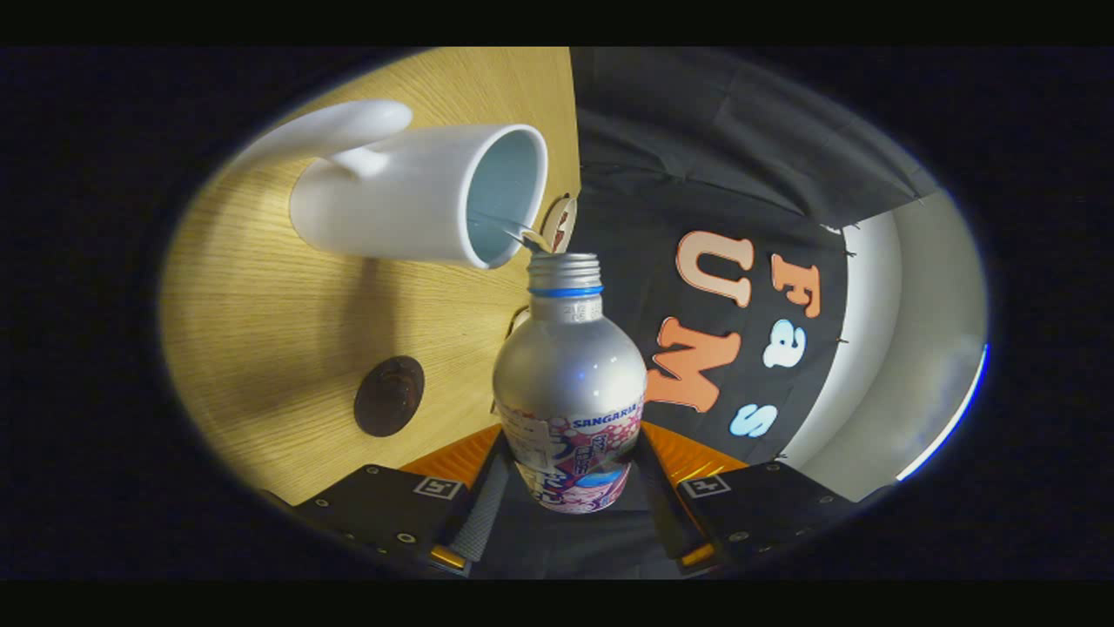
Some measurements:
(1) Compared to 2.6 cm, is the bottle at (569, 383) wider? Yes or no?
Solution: Yes.
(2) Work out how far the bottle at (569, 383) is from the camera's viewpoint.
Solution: 97 mm.
